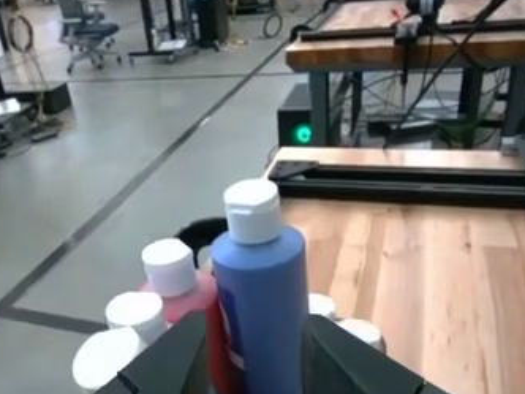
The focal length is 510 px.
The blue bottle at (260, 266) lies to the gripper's right.
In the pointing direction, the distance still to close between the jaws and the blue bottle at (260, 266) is 13.8 cm.
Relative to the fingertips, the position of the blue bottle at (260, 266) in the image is higher.
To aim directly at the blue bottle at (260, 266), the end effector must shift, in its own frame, down.
